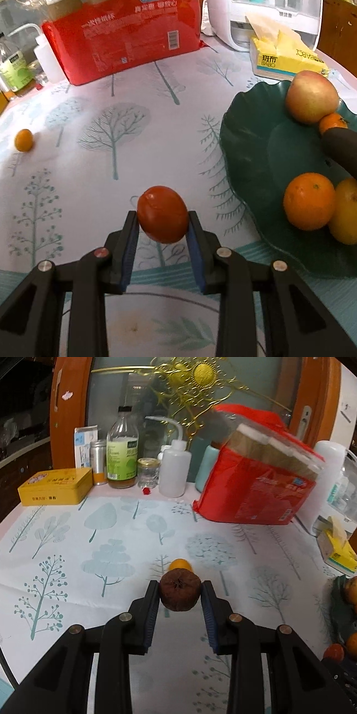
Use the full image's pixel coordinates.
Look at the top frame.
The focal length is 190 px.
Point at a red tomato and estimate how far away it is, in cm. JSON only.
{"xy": [162, 214], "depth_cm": 9.9}
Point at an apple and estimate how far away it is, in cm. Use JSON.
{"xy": [312, 97], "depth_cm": 14.0}
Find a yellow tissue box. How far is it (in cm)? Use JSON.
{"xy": [282, 58], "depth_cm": 21.6}
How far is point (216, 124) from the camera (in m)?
0.21
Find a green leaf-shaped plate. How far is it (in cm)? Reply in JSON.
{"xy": [260, 152], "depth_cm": 16.9}
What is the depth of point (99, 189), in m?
0.18
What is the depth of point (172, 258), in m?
0.13
